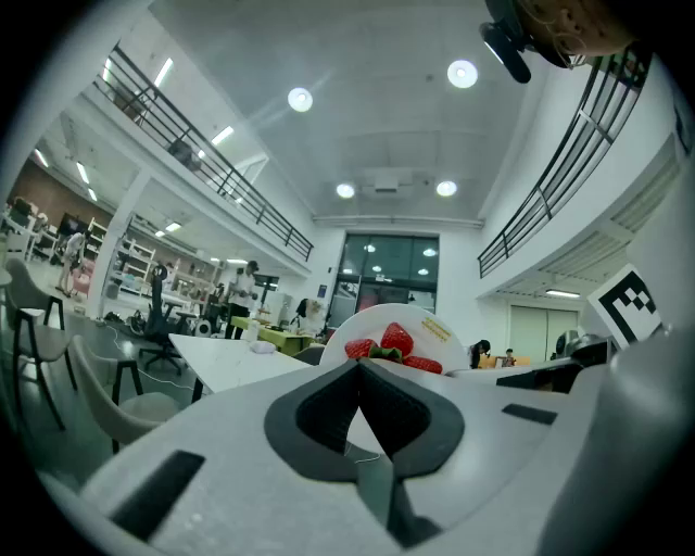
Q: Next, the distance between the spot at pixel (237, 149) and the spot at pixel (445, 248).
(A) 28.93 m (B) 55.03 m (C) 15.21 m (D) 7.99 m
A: (D) 7.99 m
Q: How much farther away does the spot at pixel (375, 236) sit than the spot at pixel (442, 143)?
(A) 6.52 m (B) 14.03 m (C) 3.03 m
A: (C) 3.03 m
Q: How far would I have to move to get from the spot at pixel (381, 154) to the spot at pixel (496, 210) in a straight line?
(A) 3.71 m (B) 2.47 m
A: (A) 3.71 m
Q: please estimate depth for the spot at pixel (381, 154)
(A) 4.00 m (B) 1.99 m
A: (A) 4.00 m
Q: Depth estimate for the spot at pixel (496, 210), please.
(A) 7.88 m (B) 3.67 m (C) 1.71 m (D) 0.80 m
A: (B) 3.67 m
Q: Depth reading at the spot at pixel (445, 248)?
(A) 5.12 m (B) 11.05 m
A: (A) 5.12 m
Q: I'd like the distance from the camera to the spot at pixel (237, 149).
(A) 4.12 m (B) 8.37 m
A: (A) 4.12 m
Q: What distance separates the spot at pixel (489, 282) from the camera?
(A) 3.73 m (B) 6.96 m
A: (A) 3.73 m
